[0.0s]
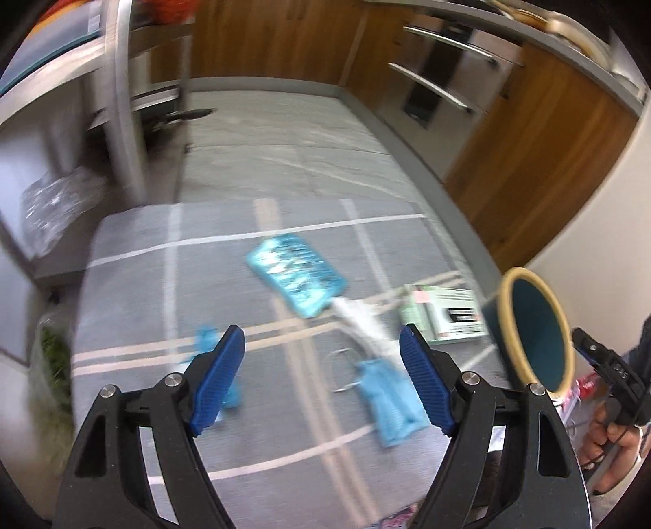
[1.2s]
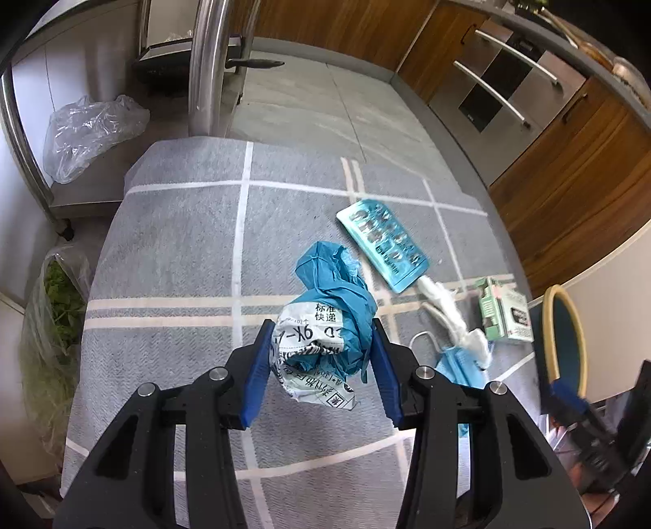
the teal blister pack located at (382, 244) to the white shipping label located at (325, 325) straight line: 0.161 m
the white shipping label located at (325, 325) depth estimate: 0.097 m
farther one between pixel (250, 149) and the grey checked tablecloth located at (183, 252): Pixel (250, 149)
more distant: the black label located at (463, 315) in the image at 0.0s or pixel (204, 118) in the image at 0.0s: Pixel (204, 118) in the image at 0.0s
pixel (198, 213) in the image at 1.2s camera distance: 0.195 m
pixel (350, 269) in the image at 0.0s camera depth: 0.302 m
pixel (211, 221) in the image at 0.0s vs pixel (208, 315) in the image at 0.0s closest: Pixel (208, 315) in the image at 0.0s
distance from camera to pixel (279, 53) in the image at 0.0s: 1.029 m
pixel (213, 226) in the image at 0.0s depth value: 0.284 m
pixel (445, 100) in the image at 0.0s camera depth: 0.666 m
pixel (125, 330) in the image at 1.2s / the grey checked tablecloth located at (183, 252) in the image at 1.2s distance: 0.077 m
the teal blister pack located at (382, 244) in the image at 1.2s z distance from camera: 0.240 m
